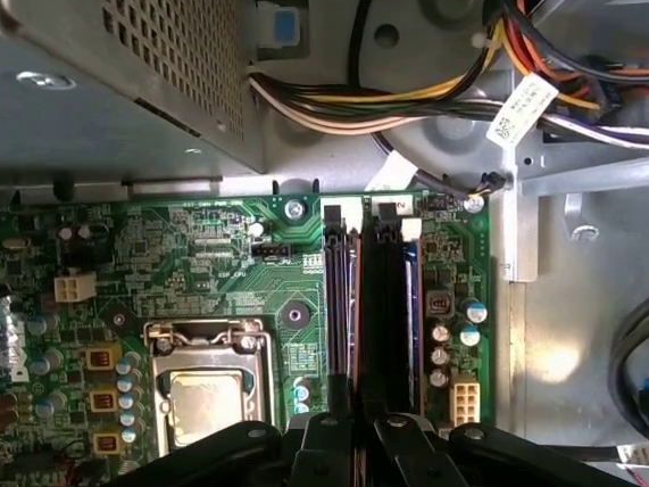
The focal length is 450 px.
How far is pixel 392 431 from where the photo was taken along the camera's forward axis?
11.2 centimetres

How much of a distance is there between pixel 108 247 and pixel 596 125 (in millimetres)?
196

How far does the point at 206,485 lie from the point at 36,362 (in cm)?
13.8

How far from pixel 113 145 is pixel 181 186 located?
0.277 ft

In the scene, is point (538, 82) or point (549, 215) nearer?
point (538, 82)

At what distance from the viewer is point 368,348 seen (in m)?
0.160

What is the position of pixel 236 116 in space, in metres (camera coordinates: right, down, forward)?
(-0.028, -0.040, 0.142)

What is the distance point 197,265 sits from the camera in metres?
0.186

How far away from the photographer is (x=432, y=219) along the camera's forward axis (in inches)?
7.21

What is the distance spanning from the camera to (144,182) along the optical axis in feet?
0.615

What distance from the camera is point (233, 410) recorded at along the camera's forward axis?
0.608 feet

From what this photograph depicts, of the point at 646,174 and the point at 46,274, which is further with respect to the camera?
the point at 46,274

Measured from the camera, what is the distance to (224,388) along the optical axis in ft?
0.604

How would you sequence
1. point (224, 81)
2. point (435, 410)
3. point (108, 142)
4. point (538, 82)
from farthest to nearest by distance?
1. point (435, 410)
2. point (538, 82)
3. point (224, 81)
4. point (108, 142)

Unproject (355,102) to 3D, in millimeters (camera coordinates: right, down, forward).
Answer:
(12, -56, 179)

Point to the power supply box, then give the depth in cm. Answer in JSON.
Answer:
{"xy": [125, 66], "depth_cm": 6.4}

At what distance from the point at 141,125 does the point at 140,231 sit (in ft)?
0.368

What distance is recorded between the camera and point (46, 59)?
0.158 feet
